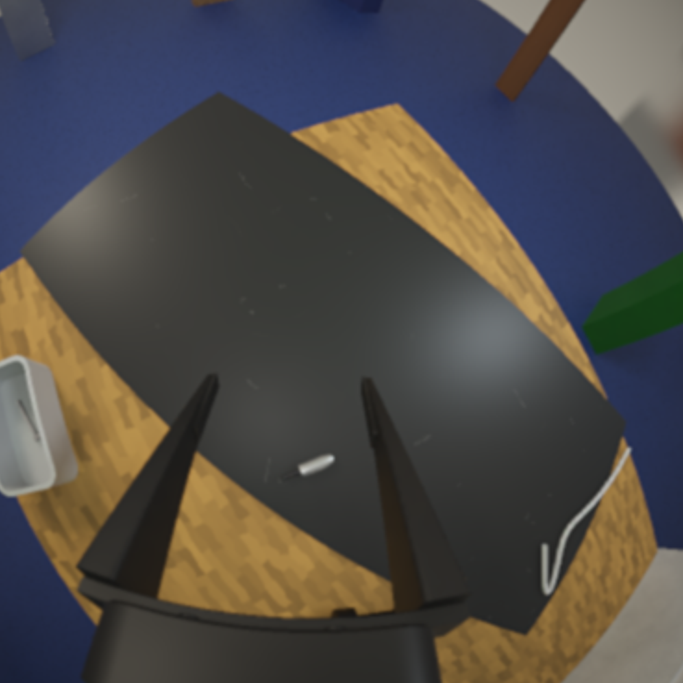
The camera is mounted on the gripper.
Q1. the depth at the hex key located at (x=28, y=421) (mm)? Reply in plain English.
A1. The hex key located at (x=28, y=421) appears at a camera distance of 192 mm.

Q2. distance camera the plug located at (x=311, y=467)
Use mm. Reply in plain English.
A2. The camera is separated from the plug located at (x=311, y=467) by 242 mm.

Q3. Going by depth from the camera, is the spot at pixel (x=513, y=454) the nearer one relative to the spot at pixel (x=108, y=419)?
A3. no

